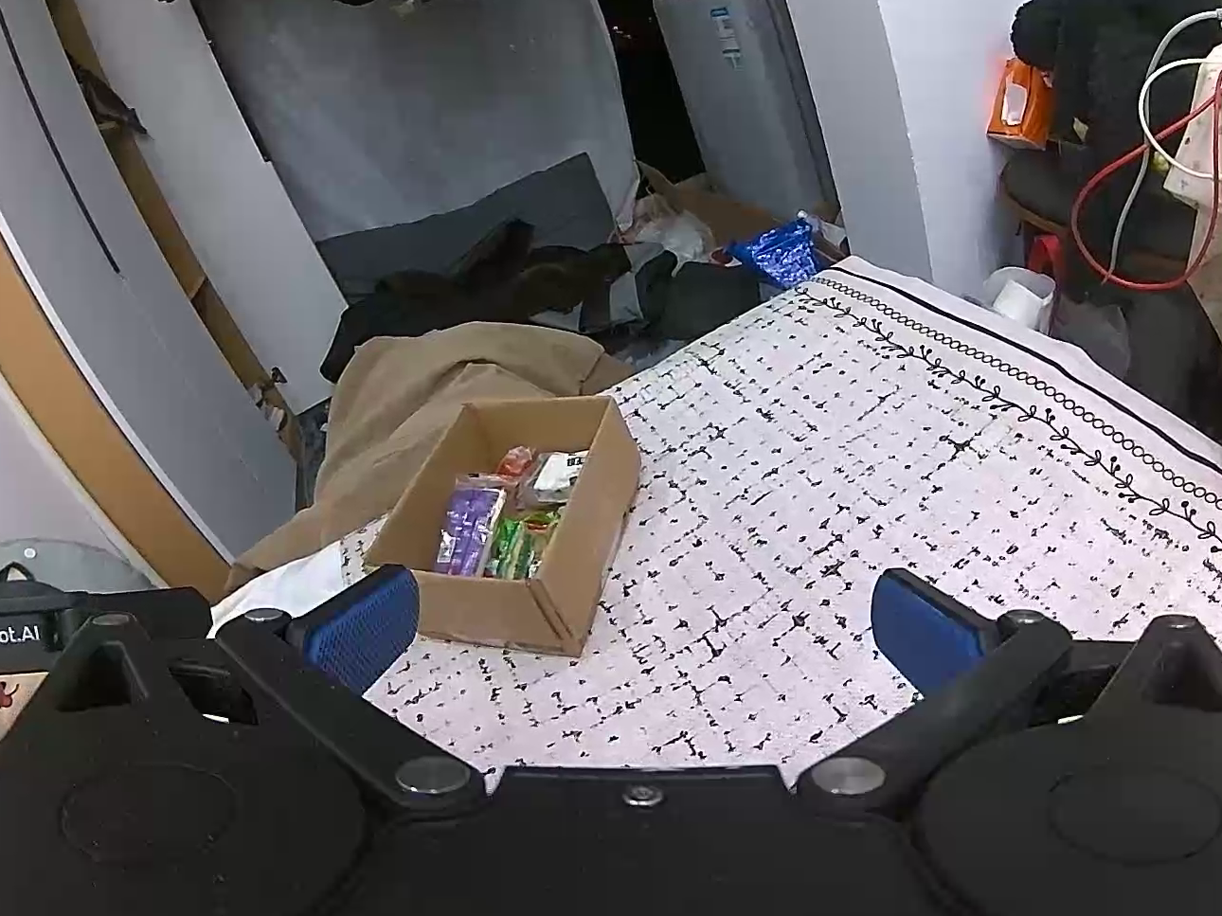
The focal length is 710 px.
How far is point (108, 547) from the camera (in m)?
0.922
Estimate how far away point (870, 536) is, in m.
0.486
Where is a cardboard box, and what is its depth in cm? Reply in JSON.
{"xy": [546, 612], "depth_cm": 45.9}
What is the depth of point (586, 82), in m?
2.016
